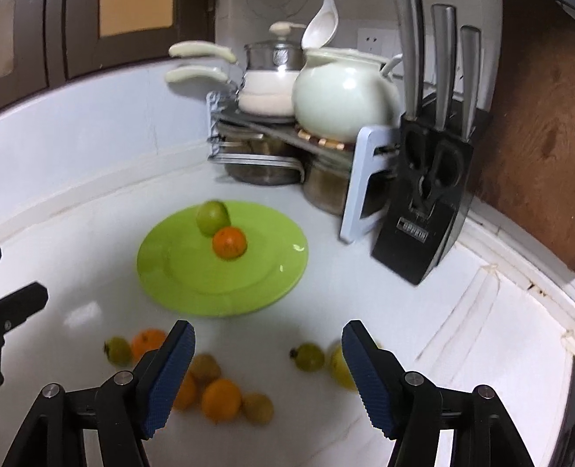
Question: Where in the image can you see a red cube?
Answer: Not found

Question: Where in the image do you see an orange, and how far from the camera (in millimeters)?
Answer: (229, 244), 322 mm

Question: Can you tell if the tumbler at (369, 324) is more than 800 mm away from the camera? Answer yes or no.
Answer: No tumbler in this image

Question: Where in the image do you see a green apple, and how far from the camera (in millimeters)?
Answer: (213, 216), 353 mm

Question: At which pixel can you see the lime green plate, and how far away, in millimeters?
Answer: (185, 274), 312 mm

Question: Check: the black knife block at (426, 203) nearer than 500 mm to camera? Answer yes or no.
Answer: Yes

